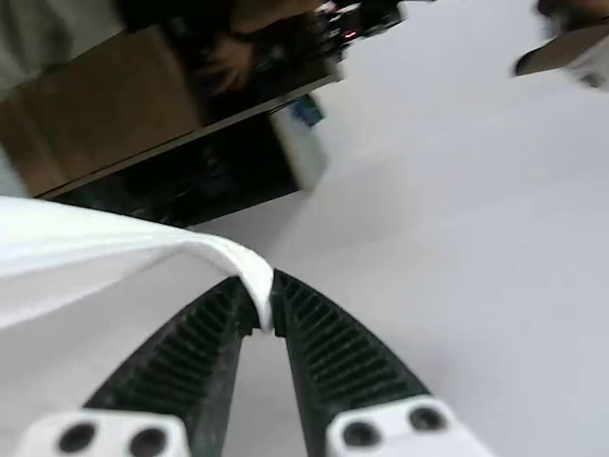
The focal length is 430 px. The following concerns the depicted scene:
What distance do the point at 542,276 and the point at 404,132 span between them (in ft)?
1.642

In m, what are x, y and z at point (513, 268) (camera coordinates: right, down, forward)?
(0.438, 0.091, 0.887)

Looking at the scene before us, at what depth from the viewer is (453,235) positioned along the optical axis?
988mm

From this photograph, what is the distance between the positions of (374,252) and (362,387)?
0.971 m

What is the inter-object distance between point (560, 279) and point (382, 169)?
495 millimetres

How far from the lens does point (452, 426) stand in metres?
0.075

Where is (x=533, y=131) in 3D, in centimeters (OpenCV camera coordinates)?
(56.2, -22.0, 104.1)

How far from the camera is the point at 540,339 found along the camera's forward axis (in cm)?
78.2

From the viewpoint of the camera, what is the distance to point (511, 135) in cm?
105.9

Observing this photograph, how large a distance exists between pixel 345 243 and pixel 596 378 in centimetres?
57.2

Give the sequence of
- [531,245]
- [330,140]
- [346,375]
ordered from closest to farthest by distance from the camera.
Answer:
[346,375] < [531,245] < [330,140]

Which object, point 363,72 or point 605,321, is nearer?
point 605,321

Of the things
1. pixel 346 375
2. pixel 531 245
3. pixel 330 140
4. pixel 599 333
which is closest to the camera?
pixel 346 375

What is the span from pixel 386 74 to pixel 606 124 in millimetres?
535

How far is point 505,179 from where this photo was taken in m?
1.012

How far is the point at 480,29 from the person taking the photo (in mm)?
1119

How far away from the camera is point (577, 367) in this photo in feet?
2.411

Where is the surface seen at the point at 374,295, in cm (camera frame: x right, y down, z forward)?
(16.9, 16.2, 97.3)

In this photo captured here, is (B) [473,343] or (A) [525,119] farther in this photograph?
(A) [525,119]

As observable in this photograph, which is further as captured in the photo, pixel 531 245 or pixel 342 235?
pixel 342 235

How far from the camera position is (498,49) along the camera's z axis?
1.102m

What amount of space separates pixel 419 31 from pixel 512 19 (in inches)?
9.00

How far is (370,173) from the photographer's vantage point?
116.6 cm
